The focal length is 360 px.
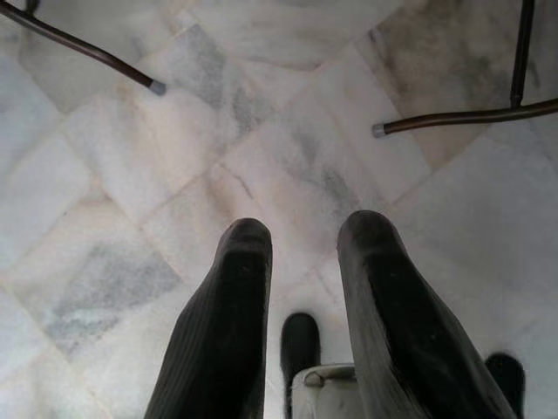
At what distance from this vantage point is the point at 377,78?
0.73 meters

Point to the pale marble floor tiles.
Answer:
(105, 156)

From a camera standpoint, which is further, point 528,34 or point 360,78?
point 360,78

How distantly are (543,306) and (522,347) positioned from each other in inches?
3.37

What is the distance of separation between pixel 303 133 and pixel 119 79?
15.50 inches

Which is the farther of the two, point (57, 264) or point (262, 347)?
point (57, 264)

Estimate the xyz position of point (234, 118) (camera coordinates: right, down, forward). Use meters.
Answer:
(-0.094, -0.182, 0.721)

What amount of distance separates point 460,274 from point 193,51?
27.22 inches

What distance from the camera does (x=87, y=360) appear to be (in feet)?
2.17

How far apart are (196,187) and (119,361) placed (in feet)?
1.16

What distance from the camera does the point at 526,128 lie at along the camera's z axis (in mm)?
713

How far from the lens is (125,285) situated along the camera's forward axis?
67.6 centimetres

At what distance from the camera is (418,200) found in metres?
0.69

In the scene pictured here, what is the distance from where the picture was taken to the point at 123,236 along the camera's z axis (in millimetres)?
688

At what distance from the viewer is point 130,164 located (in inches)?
27.86

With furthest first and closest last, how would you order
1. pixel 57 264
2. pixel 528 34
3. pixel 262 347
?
1. pixel 57 264
2. pixel 528 34
3. pixel 262 347

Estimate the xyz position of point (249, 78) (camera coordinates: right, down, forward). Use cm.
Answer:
(-6.5, -26.6, 73.5)

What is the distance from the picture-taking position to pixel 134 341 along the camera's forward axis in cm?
66.3
